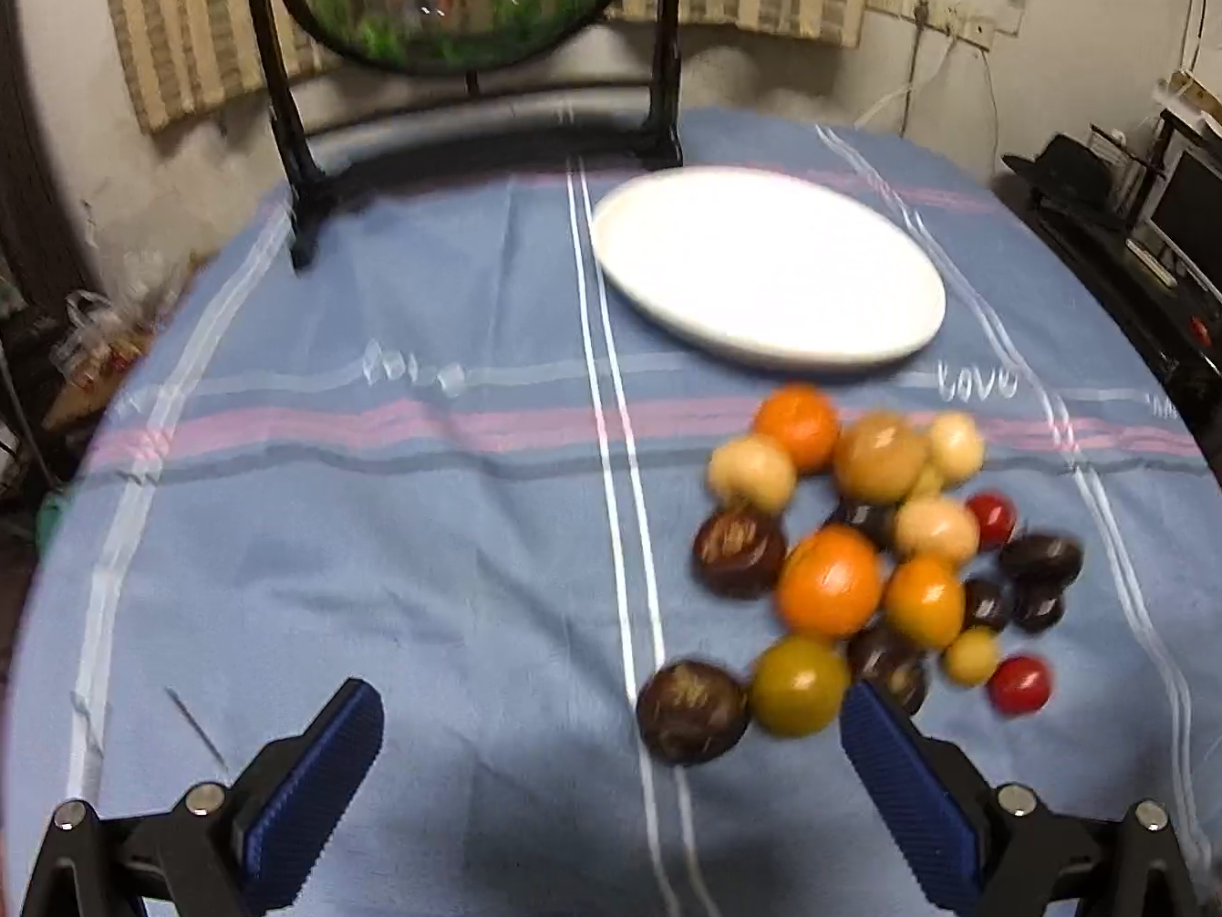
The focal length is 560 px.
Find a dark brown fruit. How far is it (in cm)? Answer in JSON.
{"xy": [690, 709], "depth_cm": 19.6}
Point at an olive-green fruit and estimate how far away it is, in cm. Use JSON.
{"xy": [798, 686], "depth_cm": 19.0}
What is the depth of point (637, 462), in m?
0.282
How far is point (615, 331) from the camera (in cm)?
33.6
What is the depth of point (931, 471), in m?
0.253
